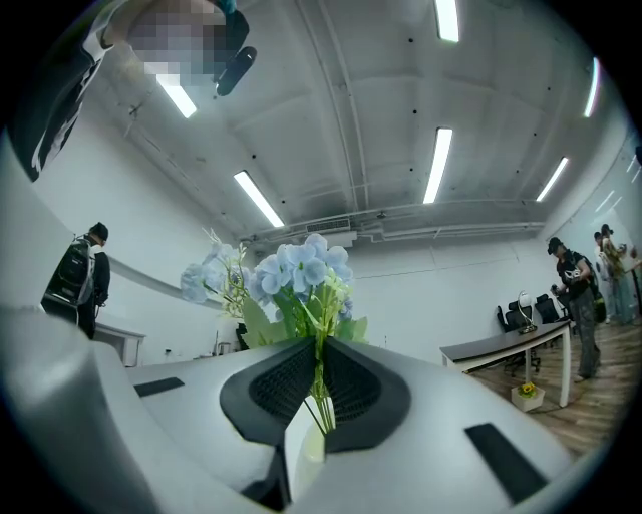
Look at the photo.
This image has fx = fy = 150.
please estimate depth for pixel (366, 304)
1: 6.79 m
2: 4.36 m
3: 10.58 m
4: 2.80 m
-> 4
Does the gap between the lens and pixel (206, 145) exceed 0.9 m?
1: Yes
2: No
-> 1
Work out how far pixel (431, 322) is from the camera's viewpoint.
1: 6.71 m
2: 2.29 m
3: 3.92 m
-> 2
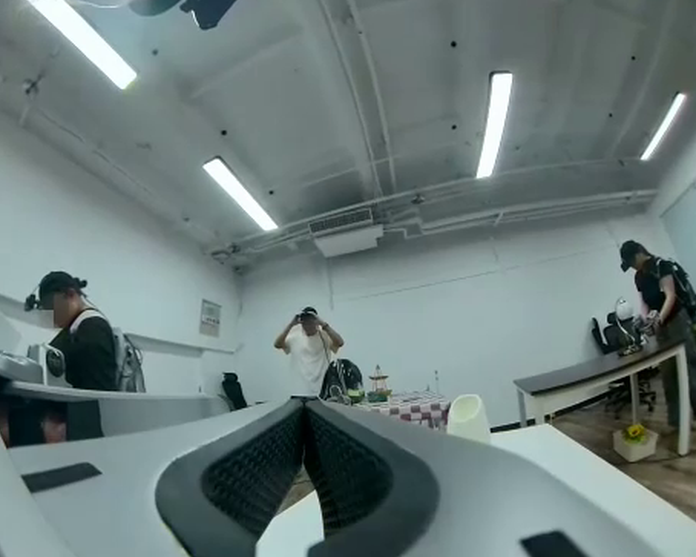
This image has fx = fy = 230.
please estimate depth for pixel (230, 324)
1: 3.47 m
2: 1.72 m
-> 1
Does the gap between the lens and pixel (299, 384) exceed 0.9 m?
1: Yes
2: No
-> 1
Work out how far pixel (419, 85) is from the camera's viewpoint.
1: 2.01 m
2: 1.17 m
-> 1
